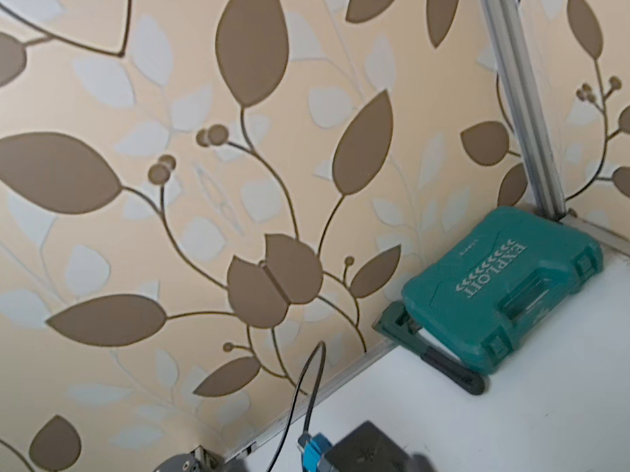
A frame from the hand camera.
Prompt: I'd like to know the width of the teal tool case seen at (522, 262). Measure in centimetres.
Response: 17.4 cm

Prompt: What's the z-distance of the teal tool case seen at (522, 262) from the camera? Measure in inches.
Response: 25.3 in

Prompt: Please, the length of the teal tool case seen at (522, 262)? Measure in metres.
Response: 0.243 m

